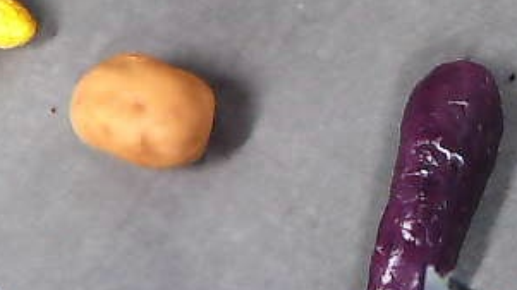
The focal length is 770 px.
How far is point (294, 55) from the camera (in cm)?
44.7
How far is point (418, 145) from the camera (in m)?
0.360
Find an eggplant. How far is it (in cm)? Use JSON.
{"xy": [428, 206], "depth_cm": 35.1}
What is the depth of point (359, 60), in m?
0.428
